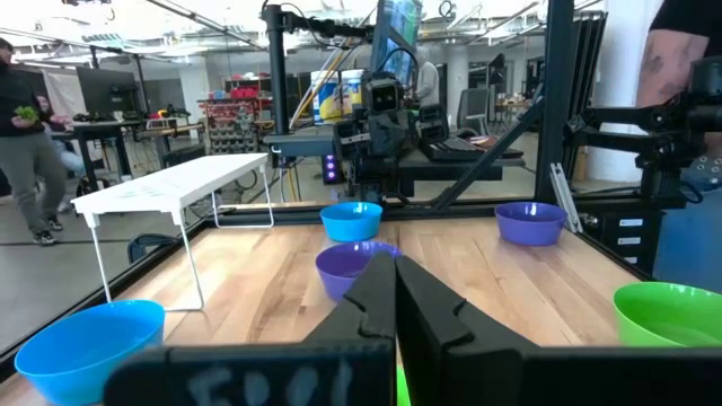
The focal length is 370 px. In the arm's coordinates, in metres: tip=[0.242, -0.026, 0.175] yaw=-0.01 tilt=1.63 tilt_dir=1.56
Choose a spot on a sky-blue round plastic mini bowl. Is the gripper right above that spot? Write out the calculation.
Sky-blue round plastic mini bowl: at (69, 359)
Where the gripper would land: below the image
Gap right in the image ≈ -0.305 m
Gap up in the image ≈ 0.191 m
Image right, in the arm's axes = (cos(yaw), sin(yaw)) = (cos(-0.01), sin(-0.01)) = (1.000, -0.010)
Image up, in the arm's axes = (-sin(yaw), cos(yaw)) = (0.010, 1.000)
Move = gap right × image right + gap up × image up = -0.305 × (1.000, -0.010) + 0.191 × (0.010, 1.000) = (-0.303, 0.194) m
Target = tip + move = (0.242, -0.026) + (-0.303, 0.194) = (-0.061, 0.168) m
Distance to move = √((-0.303)² + 0.194²) = 0.360 m
Lined up (within 0.02 m)? 0.360 ≥ 0.02, so no
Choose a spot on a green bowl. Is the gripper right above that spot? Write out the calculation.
Green bowl: at (668, 311)
Where the gripper would land: below the image
Gap right in the image ≈ 0.283 m
Gap up in the image ≈ 0.214 m
Image right, in the arm's axes = (cos(yaw), sin(yaw)) = (cos(-0.01), sin(-0.01)) = (1.000, -0.010)
Image up, in the arm's axes = (-sin(yaw), cos(yaw)) = (0.010, 1.000)
Move = gap right × image right + gap up × image up = 0.283 × (1.000, -0.010) + 0.214 × (0.010, 1.000) = (0.285, 0.211) m
Target = tip + move = (0.242, -0.026) + (0.285, 0.211) = (0.527, 0.185) m
Distance to move = √(0.285² + 0.211²) = 0.355 m
Lined up (within 0.02 m)? 0.355 ≥ 0.02, so no
